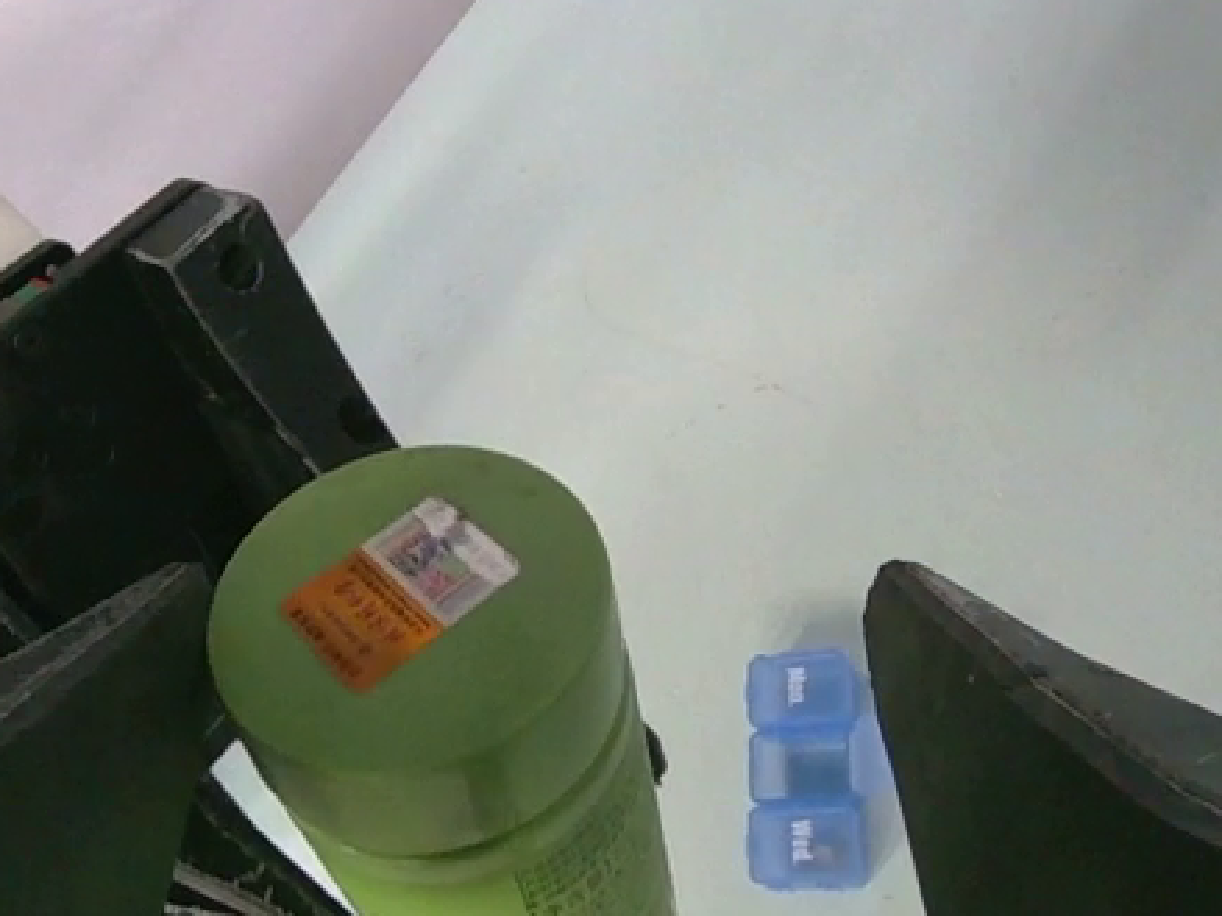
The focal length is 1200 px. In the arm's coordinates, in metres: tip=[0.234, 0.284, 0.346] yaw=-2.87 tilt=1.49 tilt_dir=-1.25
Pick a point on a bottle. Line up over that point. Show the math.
Bottle: at (460, 697)
Spot straight below the gripper: (542, 591)
Error right in the image ≈ -0.003 m
Error up in the image ≈ -0.018 m
Image right, in the arm's axes = (cos(yaw), sin(yaw)) = (cos(-2.87), sin(-2.87)) = (-0.963, -0.268)
Image up, in the arm's axes = (-sin(yaw), cos(yaw)) = (0.268, -0.963)
Move = error right × image right + error up × image up = -0.003 × (-0.963, -0.268) + (-0.018) × (0.268, -0.963) = (-0.002, 0.018) m
Target = tip + move = (0.234, 0.284) + (-0.002, 0.018) = (0.232, 0.302) m
Length of the move = √((-0.002)² + 0.018²) = 0.018 m
Lined up before moving (within 0.02 m)? 0.018 < 0.02, so yes
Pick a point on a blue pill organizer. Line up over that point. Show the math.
Blue pill organizer: at (808, 772)
Spot straight below the gripper: (542, 591)
Error right in the image ≈ -0.063 m, ignoring height (the point only appears right of the landing spot because of the viewpoint)
Error up in the image ≈ 0.080 m, ignoring height (the point only appears below the landing spot because of the viewpoint)
Image right, in the arm's axes = (cos(yaw), sin(yaw)) = (cos(-2.87), sin(-2.87)) = (-0.963, -0.268)
Image up, in the arm's axes = (-sin(yaw), cos(yaw)) = (0.268, -0.963)
Move = error right × image right + error up × image up = -0.063 × (-0.963, -0.268) + 0.080 × (0.268, -0.963) = (0.082, -0.060) m
Target = tip + move = (0.234, 0.284) + (0.082, -0.060) = (0.316, 0.224) m
Length of the move = √(0.082² + (-0.060)²) = 0.102 m
Lined up before moving (within 0.02 m)? 0.102 ≥ 0.02, so no
